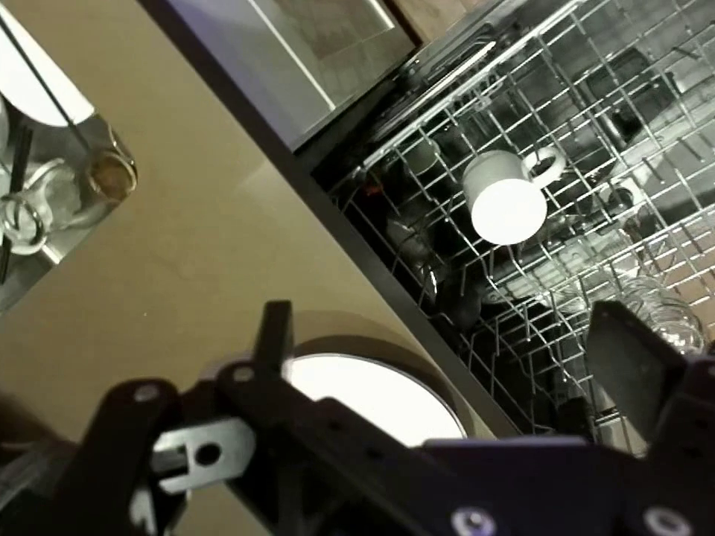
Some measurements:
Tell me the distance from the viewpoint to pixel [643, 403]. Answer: around 133 millimetres
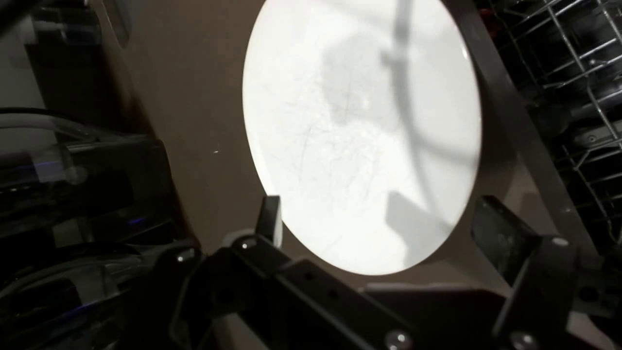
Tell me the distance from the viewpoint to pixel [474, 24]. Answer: around 212 millimetres
